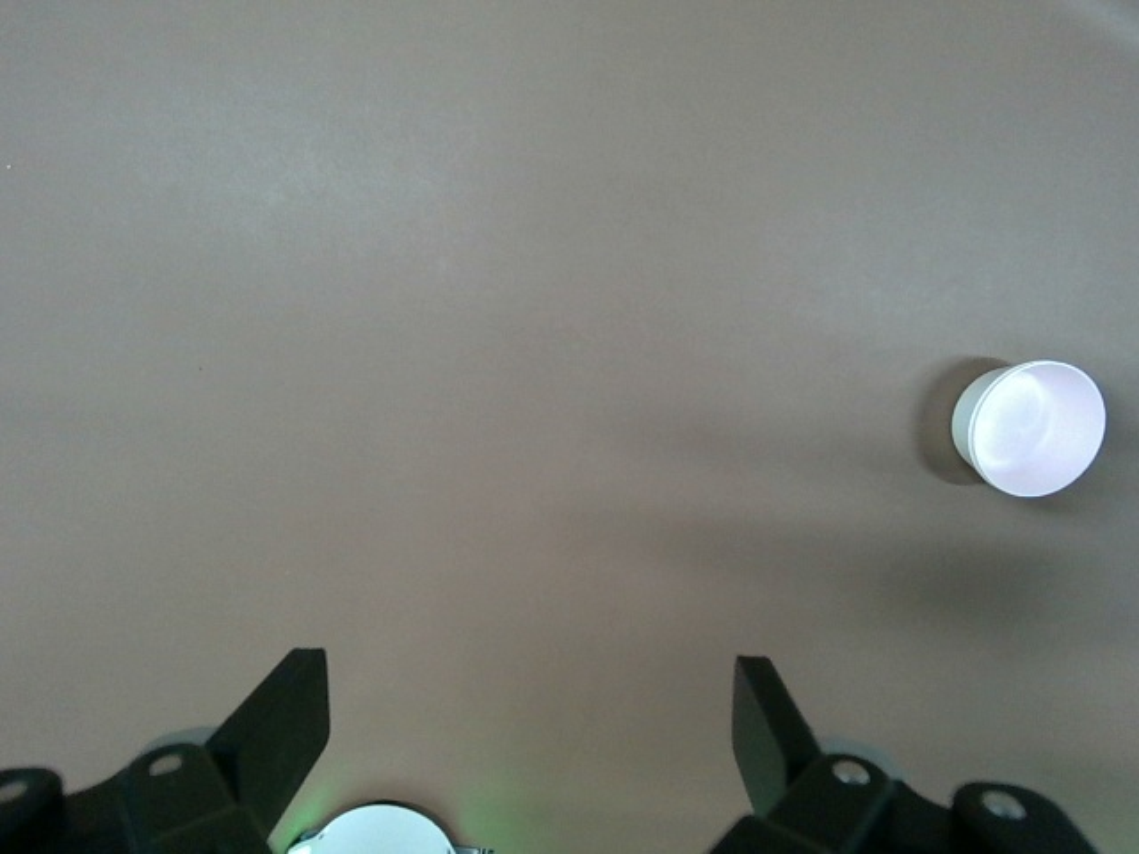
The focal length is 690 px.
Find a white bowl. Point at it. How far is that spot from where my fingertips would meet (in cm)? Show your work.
Where the fingertips would meet: at (531, 695), depth ≈ 16.4 cm
White bowl: at (1029, 422), depth ≈ 61.5 cm
Forward = object depth − fingertip depth = 61.5 − 16.4 = 45.1 cm
Right of the fingertips ≈ 41.9 cm
Down from the fingertips ≈ -7.3 cm
Total distance = √(forward² + right² + down²) = √(45.1² + 41.9² + (-7.3)²) = 62.0 cm
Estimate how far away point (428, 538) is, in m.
0.625
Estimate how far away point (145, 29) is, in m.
0.531
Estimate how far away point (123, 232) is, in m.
0.559
